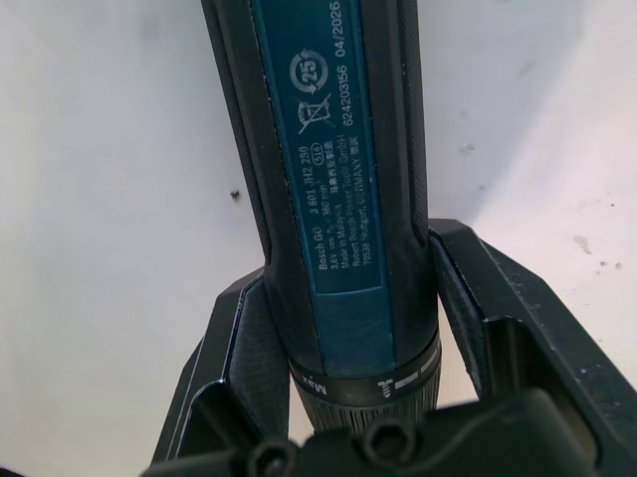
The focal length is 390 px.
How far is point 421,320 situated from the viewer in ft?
0.260

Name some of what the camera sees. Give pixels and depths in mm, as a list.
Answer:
- electric screwdriver (338,179): 65 mm

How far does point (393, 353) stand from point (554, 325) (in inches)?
1.22

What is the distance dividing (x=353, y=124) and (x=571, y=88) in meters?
0.059

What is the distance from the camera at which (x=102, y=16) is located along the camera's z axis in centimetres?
8.5

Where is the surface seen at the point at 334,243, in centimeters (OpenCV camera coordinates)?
(0.3, 0.2, 6.9)

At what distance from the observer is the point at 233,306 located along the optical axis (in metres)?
0.077

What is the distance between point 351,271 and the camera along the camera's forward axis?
0.071m

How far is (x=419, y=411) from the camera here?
0.088 metres

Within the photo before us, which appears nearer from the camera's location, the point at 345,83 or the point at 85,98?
the point at 345,83

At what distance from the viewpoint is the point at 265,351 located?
0.078 meters

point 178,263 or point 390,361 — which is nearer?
point 390,361

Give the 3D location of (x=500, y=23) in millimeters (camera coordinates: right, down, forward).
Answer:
(38, -45, 82)

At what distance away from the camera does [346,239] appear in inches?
2.70

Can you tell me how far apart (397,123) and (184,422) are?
0.057 metres

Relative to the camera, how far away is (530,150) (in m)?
0.095

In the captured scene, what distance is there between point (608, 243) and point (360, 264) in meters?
0.082
